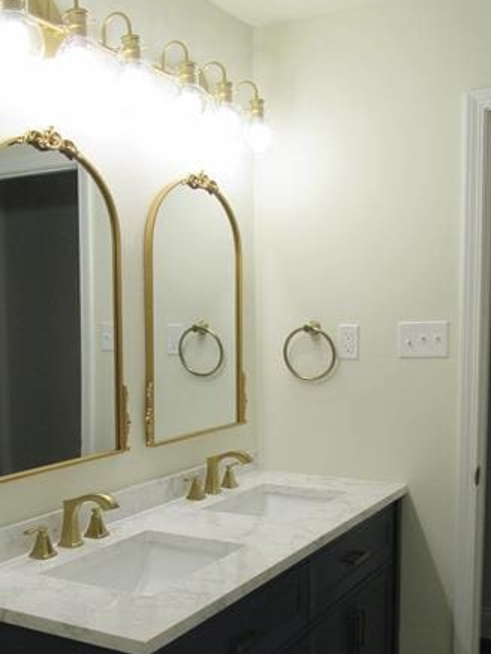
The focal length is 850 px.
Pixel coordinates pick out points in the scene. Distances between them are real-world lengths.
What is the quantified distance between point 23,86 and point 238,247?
108 centimetres

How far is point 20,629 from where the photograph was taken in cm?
159

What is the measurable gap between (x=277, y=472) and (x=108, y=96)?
1414 mm

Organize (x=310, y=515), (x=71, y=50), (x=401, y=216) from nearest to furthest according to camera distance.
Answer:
1. (x=71, y=50)
2. (x=310, y=515)
3. (x=401, y=216)

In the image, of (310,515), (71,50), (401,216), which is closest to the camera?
(71,50)

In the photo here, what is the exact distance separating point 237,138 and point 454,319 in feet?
3.08

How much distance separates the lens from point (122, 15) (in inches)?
86.4

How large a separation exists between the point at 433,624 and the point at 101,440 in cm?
130

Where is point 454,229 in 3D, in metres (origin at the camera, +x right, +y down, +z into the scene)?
(0.65, -0.30, 2.73)

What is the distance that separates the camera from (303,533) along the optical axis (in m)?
2.14

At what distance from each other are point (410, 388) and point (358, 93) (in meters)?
0.98

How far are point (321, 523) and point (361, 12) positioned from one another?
1.66 meters

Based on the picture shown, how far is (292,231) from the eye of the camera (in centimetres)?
298

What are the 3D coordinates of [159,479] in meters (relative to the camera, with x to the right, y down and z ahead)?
(-0.25, 0.45, 2.46)

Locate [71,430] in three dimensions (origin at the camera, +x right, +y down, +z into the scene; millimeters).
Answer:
(-446, 264, 2131)

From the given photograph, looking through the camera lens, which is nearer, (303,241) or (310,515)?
(310,515)

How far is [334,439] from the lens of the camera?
291cm

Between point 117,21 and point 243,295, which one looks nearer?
point 117,21

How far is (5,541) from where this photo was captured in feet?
6.16

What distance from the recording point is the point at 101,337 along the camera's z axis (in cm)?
225

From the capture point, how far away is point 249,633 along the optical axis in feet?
5.93

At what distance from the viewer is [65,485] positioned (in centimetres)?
210

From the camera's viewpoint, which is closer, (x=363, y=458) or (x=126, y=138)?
(x=126, y=138)
